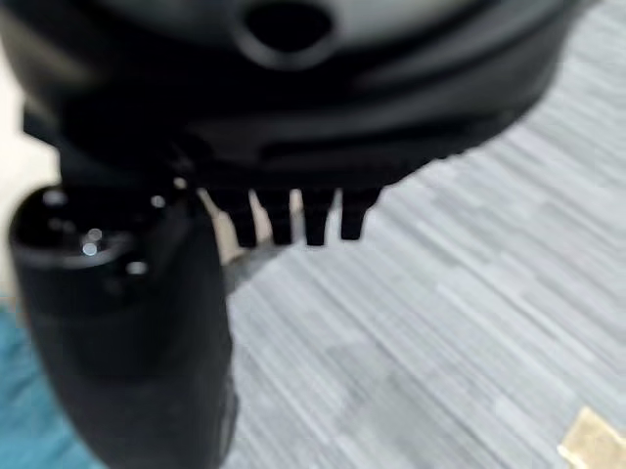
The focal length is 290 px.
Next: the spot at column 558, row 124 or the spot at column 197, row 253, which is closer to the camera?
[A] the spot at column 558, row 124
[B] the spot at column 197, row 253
[B] the spot at column 197, row 253
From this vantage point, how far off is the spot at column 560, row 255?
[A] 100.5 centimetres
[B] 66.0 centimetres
[B] 66.0 centimetres
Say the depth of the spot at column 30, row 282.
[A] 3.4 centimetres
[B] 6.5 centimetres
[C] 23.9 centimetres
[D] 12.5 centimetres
[B] 6.5 centimetres
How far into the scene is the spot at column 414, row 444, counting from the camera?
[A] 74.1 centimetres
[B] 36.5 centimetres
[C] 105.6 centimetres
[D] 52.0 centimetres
[D] 52.0 centimetres
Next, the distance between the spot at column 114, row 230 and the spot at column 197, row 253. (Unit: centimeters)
2.2 centimetres
